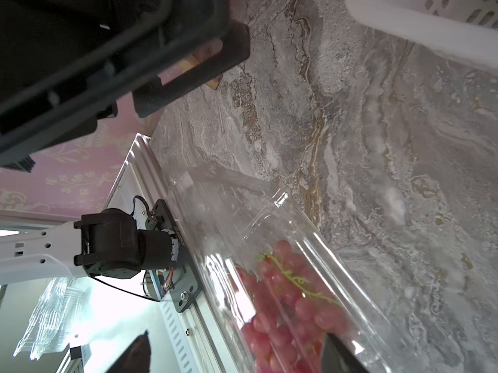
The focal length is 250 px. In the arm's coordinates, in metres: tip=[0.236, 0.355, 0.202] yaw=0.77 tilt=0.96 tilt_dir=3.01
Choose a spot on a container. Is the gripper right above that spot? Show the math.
Container: at (285, 294)
Spot straight below the gripper: (370, 304)
Offset right in the image: about -0.064 m
Offset up in the image: about 0.006 m
Image right, in the arm's axes = (cos(yaw), sin(yaw)) = (cos(0.77), sin(0.77)) = (0.718, 0.696)
Image up, in the arm's axes = (-sin(yaw), cos(yaw)) = (-0.696, 0.718)
Move = offset right * image right + offset up * image up = -0.064 * (0.718, 0.696) + 0.006 * (-0.696, 0.718) = (-0.050, -0.040) m
Target = tip + move = (0.236, 0.355) + (-0.050, -0.040) = (0.186, 0.315) m
Distance to move = sqrt((-0.050)^2 + (-0.040)^2) = 0.064 m
Lined up (within 0.02 m)? 0.064 >= 0.02, so no
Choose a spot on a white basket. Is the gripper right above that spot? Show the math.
White basket: at (479, 12)
Spot straight below the gripper: (370, 304)
Offset right in the image: about 0.108 m
Offset up in the image: about 0.221 m
Image right, in the arm's axes = (cos(yaw), sin(yaw)) = (cos(0.77), sin(0.77)) = (0.718, 0.696)
Image up, in the arm's axes = (-sin(yaw), cos(yaw)) = (-0.696, 0.718)
Move = offset right * image right + offset up * image up = 0.108 * (0.718, 0.696) + 0.221 * (-0.696, 0.718) = (-0.076, 0.234) m
Target = tip + move = (0.236, 0.355) + (-0.076, 0.234) = (0.160, 0.589) m
Distance to move = sqrt((-0.076)^2 + 0.234^2) = 0.246 m
Lined up (within 0.02 m)? 0.246 >= 0.02, so no
